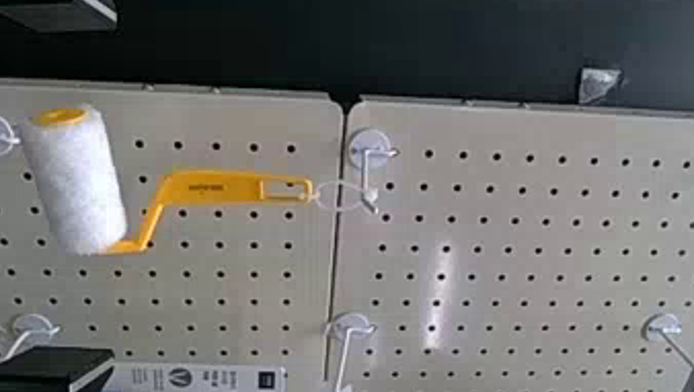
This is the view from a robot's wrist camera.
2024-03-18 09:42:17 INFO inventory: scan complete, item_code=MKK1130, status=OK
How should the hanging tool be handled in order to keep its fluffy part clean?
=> It should be held by its handle, without touching the fluffy part.
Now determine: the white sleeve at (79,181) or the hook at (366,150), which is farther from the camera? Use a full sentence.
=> Seen from the camera, of the white sleeve at (79,181) and the hook at (366,150) the further one is the hook.
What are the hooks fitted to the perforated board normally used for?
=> Hanging items
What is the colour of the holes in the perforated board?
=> Black
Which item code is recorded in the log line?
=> MKK1130
